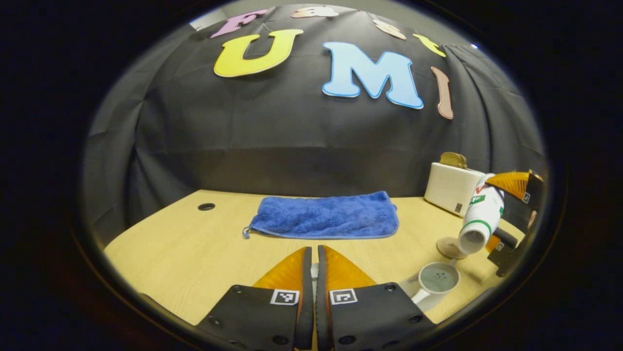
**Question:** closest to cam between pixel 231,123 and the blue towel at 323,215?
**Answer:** The blue towel at 323,215.

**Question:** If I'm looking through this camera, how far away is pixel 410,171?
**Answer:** Around 543 mm.

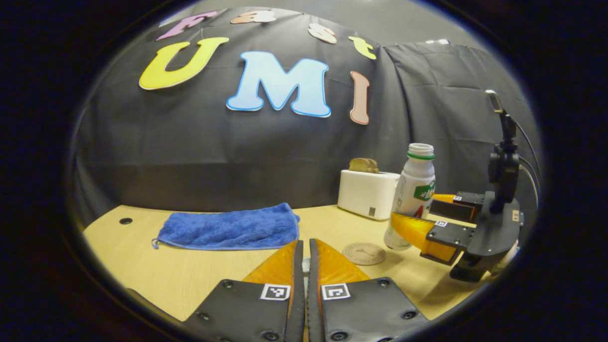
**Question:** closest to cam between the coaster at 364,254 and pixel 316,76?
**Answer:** The coaster at 364,254.

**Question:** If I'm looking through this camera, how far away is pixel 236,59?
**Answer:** Around 447 mm.

